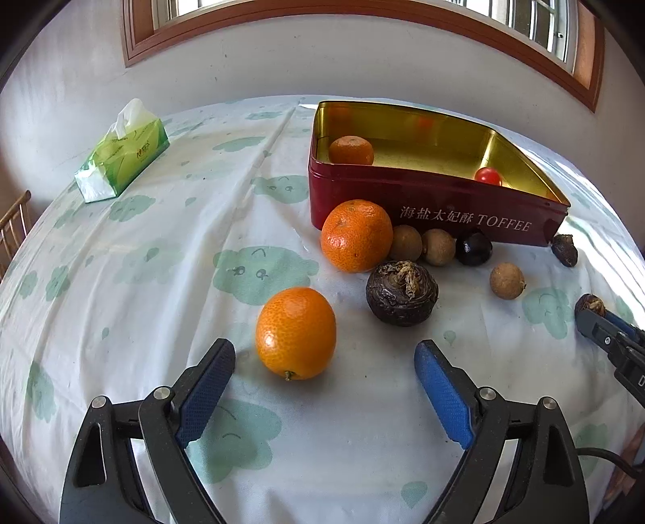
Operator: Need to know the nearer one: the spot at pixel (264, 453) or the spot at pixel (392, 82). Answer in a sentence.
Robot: I'd say the spot at pixel (264, 453).
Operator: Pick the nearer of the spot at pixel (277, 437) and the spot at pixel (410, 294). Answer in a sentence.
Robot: The spot at pixel (277, 437) is closer.
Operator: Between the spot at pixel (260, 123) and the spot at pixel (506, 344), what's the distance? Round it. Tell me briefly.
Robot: Around 16 in, point to point.
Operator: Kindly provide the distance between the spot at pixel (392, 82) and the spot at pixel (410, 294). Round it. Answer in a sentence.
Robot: That's roughly 24 in.
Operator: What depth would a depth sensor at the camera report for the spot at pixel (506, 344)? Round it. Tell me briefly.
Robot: Looks like 4 in.
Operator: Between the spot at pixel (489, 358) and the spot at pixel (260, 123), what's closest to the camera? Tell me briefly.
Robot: The spot at pixel (489, 358), by the look of it.
